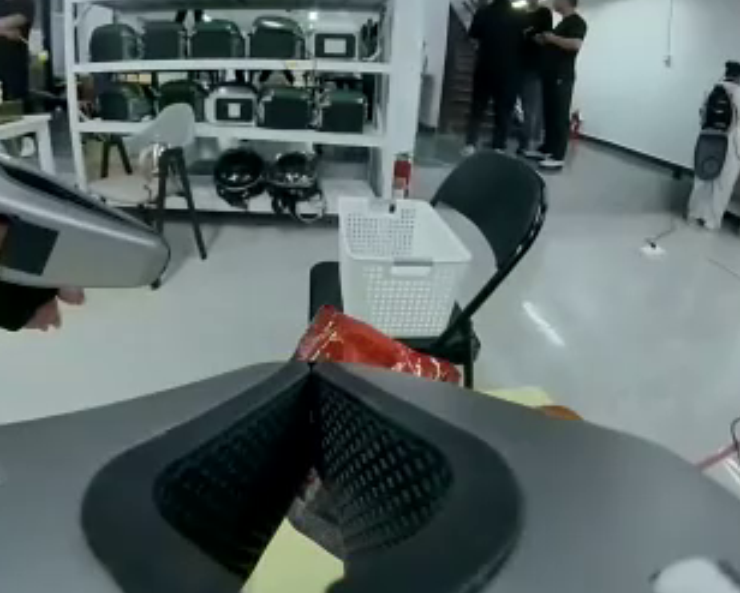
**What distance separates the spot at pixel (66,370) from the camera?
[A] 0.6 m [B] 1.1 m**
B

**Camera distance of the spot at pixel (628,303)?
[A] 1.8 m [B] 1.0 m [C] 0.6 m [D] 0.3 m**
A

**Guess how far the spot at pixel (426,123) is from the lens.
[A] 4.2 m [B] 2.1 m [C] 8.7 m**
A

**1 m — is the spot at pixel (267,118) closer than that to the camera?
[A] No [B] Yes**
A

**Which one is closer to the lens, the spot at pixel (376,322) or the spot at pixel (255,289), in this image?
[A] the spot at pixel (376,322) [B] the spot at pixel (255,289)**
A

